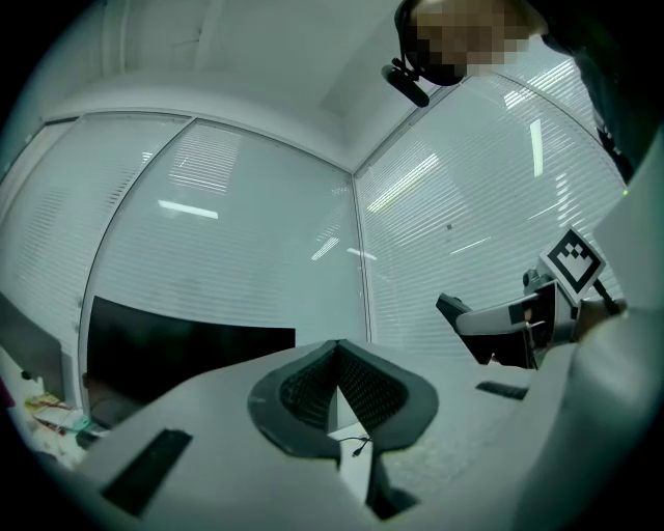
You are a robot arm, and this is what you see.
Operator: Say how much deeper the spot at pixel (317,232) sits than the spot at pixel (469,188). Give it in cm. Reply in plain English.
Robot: My estimate is 35.3 cm.
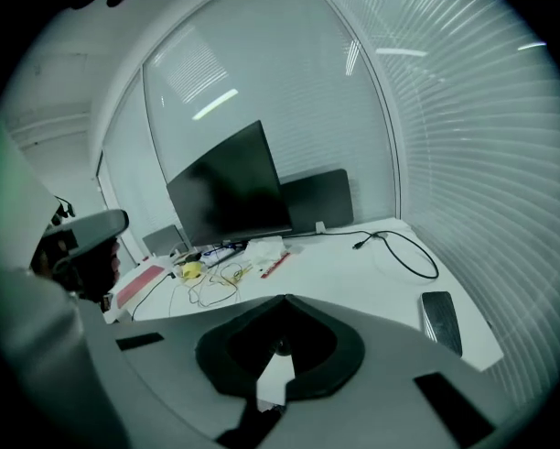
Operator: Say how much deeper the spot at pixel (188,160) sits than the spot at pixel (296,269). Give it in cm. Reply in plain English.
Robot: My estimate is 23.6 cm.
